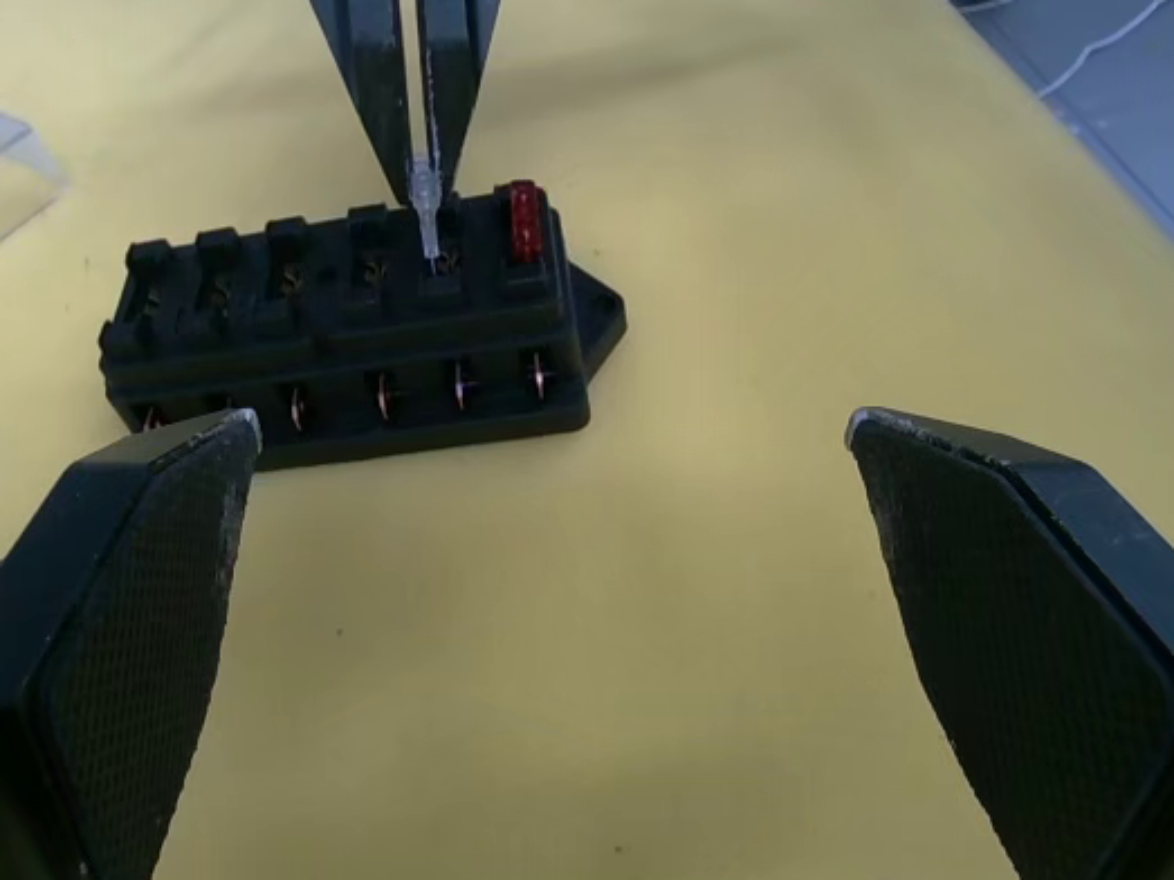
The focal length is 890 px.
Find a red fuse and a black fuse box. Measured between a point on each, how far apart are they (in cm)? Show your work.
Red fuse: pixel (528, 245), depth ≈ 15.6 cm
Black fuse box: pixel (364, 353), depth ≈ 16.0 cm
Difference across the image ≈ 3.5 cm
Depth difference = 16.0 − 15.6 = 0.4 cm
Total distance = √(difference across the image² + depth difference²) = √(3.5² + 0.4²) = 3.5 cm
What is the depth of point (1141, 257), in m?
0.17
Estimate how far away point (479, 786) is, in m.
0.12
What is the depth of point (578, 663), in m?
0.13
